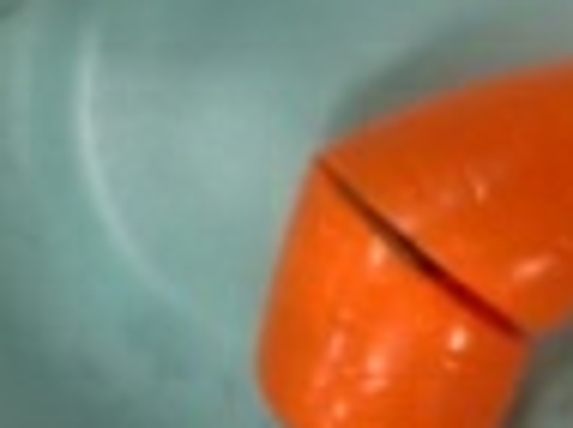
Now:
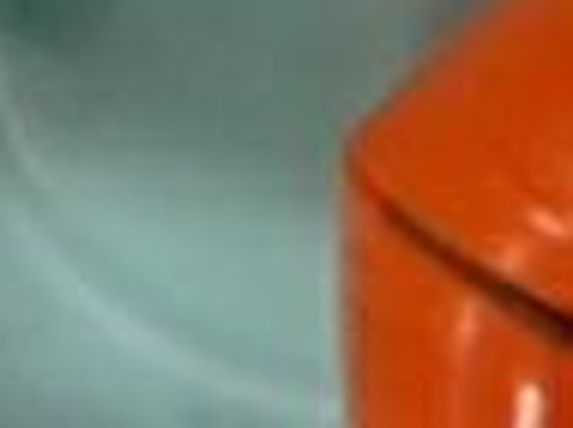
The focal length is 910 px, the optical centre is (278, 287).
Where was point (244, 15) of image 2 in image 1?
[237, 81]
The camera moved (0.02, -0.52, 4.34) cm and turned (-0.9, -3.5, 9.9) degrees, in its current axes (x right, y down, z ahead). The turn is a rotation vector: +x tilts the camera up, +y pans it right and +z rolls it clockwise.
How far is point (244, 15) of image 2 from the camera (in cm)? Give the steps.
Match in image 1: (237, 81)
Lens distortion: small
Corrected for the turn = (237, 81) rotated by (0.9, 3.5, -9.9) degrees = (256, 72)
Parallax in y = 72 - 15 = 57 px
Pixels from centre = 72 - 287 = -215 px
Depth = (focal length * move down - pixels from centre * move ahead) / parallax = (910 * (-0.52) - (-215) * 4.34) / 57 = (-473.2 - (-933.1)) / 57 = 459.9 / 57 = 8.1 cm
